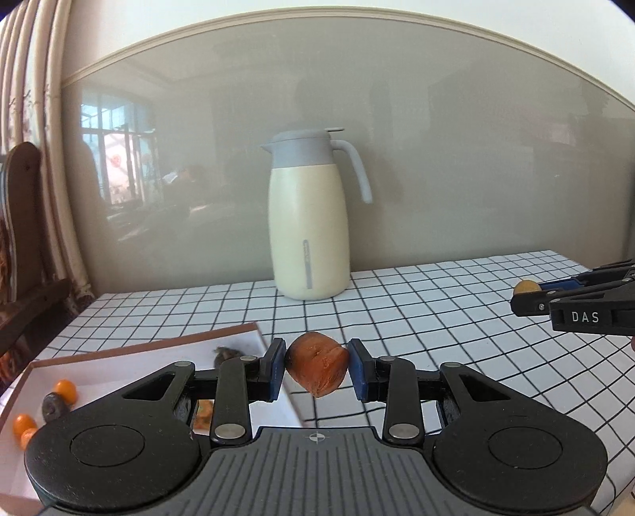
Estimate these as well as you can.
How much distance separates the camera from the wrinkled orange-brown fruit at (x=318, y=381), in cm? 12.8 centimeters.
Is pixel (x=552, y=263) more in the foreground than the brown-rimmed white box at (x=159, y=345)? No.
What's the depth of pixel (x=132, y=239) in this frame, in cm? 57.0 centimeters.
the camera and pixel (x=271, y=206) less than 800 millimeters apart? Yes.
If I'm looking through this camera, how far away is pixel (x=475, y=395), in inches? 3.1 inches.
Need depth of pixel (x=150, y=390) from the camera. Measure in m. 0.078 meters.
